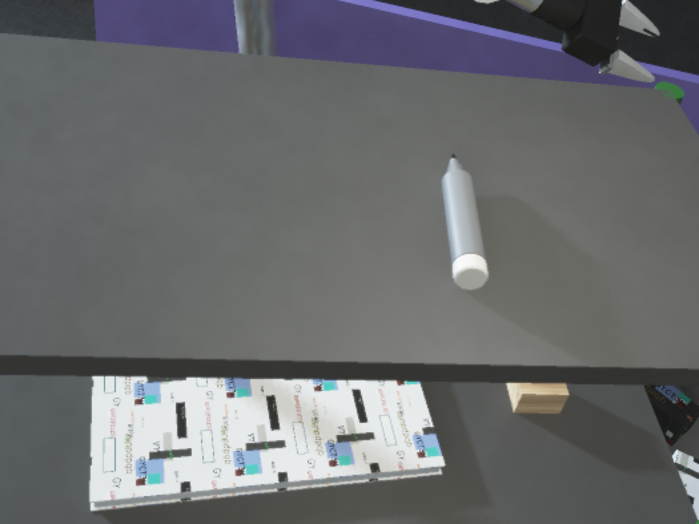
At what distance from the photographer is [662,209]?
0.515m

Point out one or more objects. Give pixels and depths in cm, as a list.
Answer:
- marker [464,228]: 45.0 cm

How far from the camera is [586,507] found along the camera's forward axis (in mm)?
562

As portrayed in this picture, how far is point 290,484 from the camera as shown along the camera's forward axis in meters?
0.540

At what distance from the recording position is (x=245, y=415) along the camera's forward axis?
0.564 meters

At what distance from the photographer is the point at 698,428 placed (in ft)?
3.524

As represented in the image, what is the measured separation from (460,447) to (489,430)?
0.027 m

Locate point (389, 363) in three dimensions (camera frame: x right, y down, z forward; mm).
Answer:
(18, 47, 400)

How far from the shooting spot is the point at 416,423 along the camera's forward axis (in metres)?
0.578

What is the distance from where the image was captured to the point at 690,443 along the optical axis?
3.463ft

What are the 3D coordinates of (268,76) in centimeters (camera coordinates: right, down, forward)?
(-5.2, -12.0, 55.7)

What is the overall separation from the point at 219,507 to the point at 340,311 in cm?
18.1

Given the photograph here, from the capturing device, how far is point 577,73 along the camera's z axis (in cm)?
104.5

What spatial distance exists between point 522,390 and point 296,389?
156mm

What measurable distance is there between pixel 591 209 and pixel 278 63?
0.224 m
